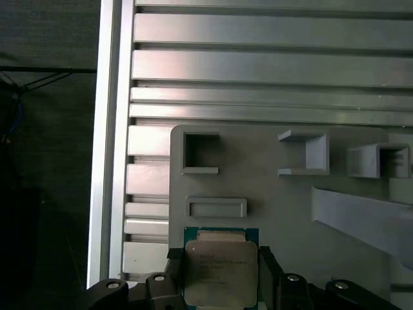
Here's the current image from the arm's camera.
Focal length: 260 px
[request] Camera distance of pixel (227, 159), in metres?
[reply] About 0.256 m.
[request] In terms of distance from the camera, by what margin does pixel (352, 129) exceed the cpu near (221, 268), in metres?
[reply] About 0.106 m.
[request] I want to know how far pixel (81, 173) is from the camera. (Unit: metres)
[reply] About 1.125 m.
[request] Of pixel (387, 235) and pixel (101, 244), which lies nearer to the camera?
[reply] Pixel (387, 235).
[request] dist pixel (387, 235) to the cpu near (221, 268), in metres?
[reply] About 0.094 m.
